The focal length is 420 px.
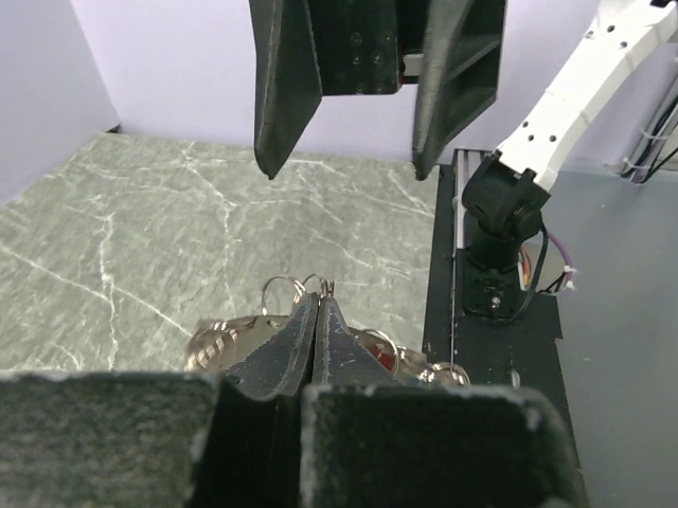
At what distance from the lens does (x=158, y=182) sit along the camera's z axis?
0.726 metres

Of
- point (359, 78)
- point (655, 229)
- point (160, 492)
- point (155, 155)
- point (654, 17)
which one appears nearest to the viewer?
point (160, 492)

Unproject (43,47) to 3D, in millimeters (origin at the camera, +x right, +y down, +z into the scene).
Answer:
(-505, -361, 706)

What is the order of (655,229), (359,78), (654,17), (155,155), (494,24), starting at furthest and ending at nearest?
(155,155) > (655,229) > (654,17) > (359,78) > (494,24)

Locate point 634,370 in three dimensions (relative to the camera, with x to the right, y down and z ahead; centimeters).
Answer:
(32.2, 12.4, 44.6)

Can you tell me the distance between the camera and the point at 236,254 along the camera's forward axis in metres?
0.593

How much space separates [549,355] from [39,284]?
65.6cm

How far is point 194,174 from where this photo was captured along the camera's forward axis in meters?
0.744

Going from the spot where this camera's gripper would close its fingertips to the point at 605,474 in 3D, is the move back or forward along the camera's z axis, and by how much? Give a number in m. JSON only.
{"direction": "forward", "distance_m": 0.225}

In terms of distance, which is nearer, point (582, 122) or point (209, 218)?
point (582, 122)

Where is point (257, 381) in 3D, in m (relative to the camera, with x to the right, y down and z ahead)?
(-0.015, 0.023, 0.076)

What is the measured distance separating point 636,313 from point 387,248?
1.045ft

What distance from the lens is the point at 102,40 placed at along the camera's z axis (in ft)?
2.541

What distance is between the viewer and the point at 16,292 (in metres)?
0.550

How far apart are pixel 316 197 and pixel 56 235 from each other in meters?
0.406

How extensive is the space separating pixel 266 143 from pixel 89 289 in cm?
51.2

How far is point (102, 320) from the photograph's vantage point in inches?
20.24

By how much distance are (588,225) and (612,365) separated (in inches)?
9.68

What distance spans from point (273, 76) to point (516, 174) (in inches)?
14.78

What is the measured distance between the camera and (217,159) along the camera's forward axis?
0.777 m

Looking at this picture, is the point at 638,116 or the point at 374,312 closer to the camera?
the point at 374,312

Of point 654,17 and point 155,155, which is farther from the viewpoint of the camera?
point 155,155

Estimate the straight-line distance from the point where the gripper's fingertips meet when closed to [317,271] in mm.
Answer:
417

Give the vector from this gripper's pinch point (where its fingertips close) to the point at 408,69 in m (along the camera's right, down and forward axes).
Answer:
(0.040, -0.107, 0.048)

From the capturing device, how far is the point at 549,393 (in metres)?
0.429

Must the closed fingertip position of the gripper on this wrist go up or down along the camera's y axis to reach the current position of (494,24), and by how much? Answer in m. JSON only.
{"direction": "up", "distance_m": 0.111}

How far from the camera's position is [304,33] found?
0.562ft
